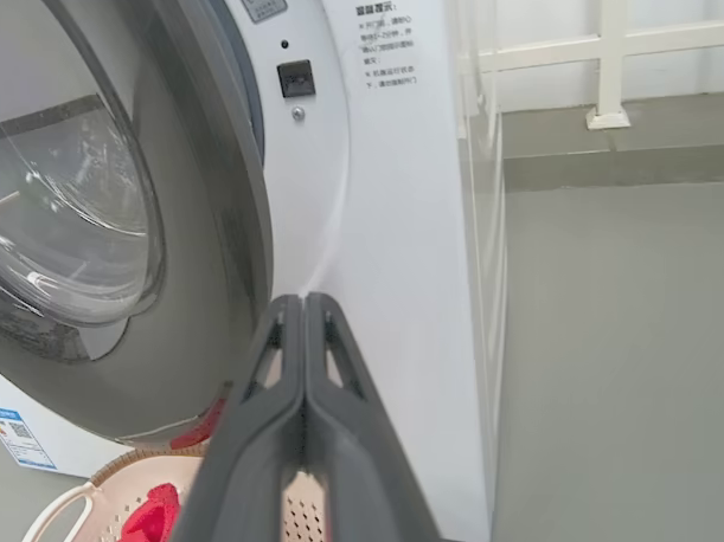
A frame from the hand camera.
Can you tell me whether the surface at (x=630, y=426) or the surface at (x=360, y=188) is closer to the camera? Answer in JSON.
Answer: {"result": "surface at (x=360, y=188)"}
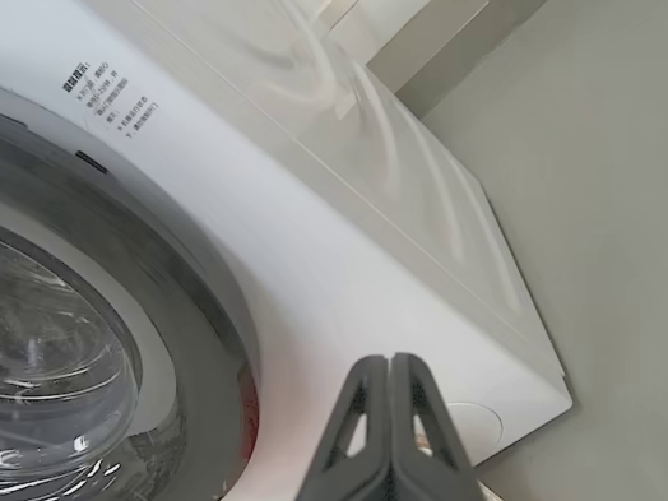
Can you tell me whether the surface at (x=80, y=264) or the surface at (x=496, y=46) is closer to the camera? Answer in JSON.
Answer: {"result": "surface at (x=80, y=264)"}
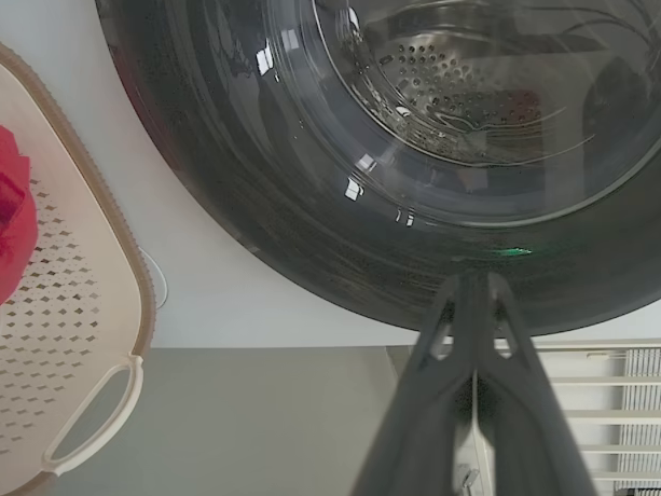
Can you tell me whether the surface at (x=510, y=108) or the surface at (x=650, y=482) is closer to the camera? Answer in JSON.
Answer: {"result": "surface at (x=510, y=108)"}
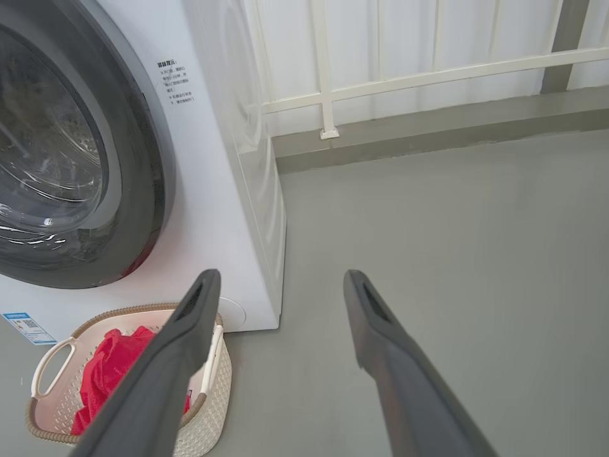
Can you tell me whether the surface at (x=22, y=100) or the surface at (x=585, y=410) is closer to the camera? Answer in JSON.
Answer: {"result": "surface at (x=22, y=100)"}
